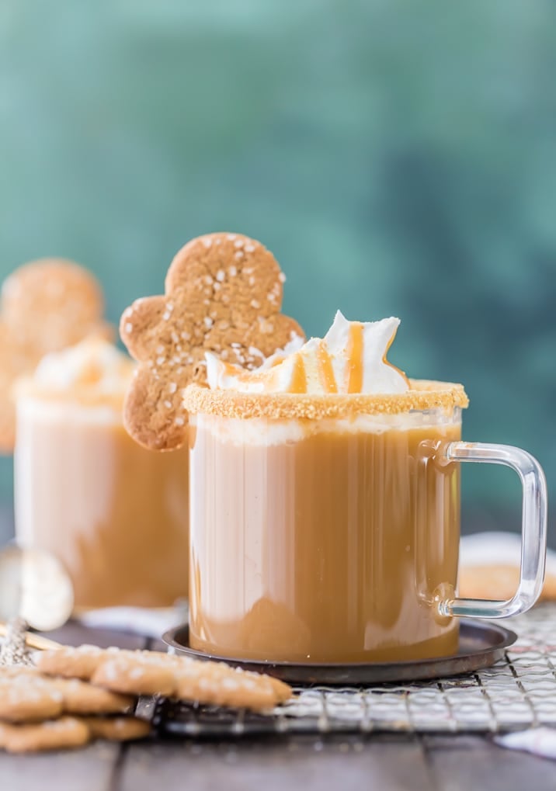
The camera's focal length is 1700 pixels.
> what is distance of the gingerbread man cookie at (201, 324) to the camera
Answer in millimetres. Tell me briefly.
About 590 mm from the camera.
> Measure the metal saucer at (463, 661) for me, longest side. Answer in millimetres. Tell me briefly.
Roughly 101 mm at its longest.
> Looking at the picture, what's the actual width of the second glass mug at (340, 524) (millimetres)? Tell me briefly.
Just about 110 mm.
